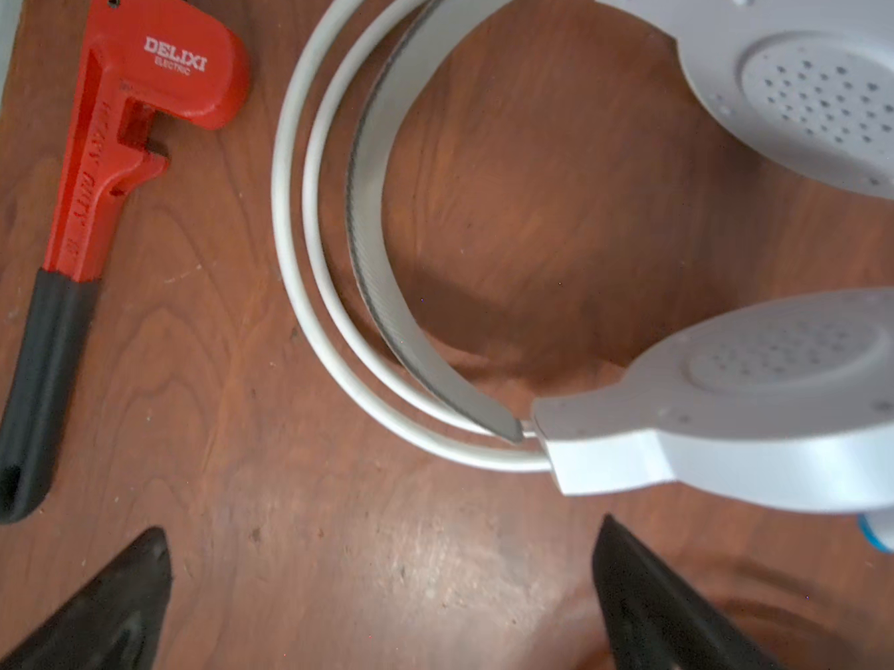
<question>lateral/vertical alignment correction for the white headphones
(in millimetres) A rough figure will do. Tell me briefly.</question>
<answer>Roughly 121 millimetres to the right and 95 millimetres up.</answer>
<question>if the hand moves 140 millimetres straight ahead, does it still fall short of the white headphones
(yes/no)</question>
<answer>no</answer>
